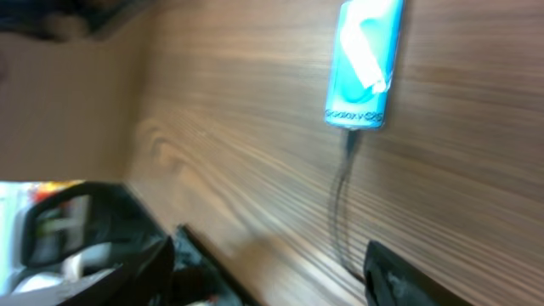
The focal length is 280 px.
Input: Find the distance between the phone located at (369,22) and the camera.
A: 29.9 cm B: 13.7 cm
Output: A
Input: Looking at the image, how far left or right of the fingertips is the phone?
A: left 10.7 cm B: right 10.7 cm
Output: B
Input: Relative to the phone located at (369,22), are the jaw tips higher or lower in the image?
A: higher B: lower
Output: B
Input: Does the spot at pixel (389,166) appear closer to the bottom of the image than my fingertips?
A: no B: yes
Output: A
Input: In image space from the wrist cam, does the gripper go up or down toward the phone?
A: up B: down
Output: A
